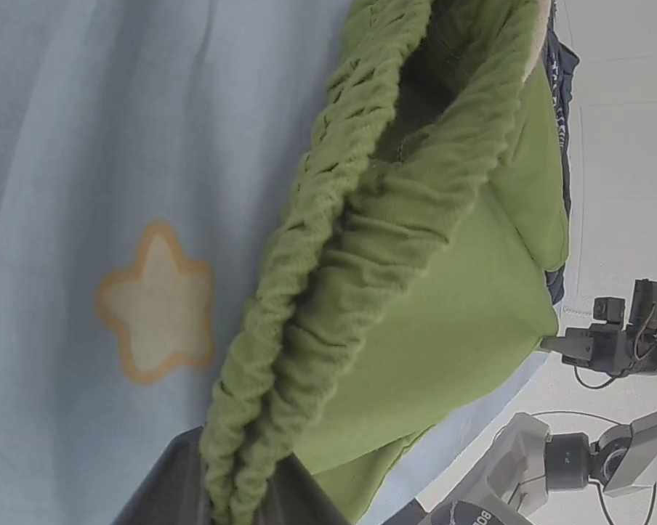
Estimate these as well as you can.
- Is the spot at (120, 160) more than 2 inches from where the picture was taken?
= yes
- Is the spot at (65, 208) more than 5 inches from where the picture was taken?
= no
- Is the spot at (453, 422) more than 19 inches from where the picture was taken?
= no
- Is the spot at (134, 306) more than 1 inch from where the picture was taken?
= yes
- Is the spot at (171, 90) more than 1 inch from where the picture was taken?
= yes
